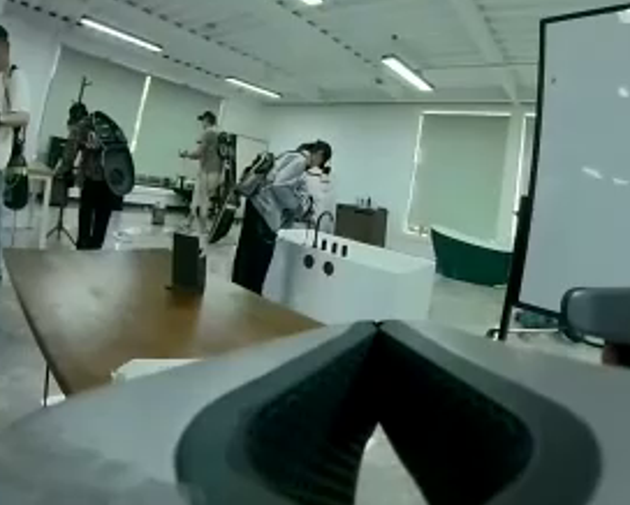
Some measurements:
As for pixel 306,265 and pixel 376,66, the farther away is pixel 376,66.
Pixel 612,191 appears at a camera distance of 0.7 m.
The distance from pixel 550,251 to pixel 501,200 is 3.8 m.
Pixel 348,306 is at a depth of 2.6 m.
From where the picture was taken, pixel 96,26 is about 3.6 m away.
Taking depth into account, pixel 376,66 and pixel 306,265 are 3.0 m apart.
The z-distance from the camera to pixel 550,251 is 0.9 m.
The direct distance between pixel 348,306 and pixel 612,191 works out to 2.0 m.
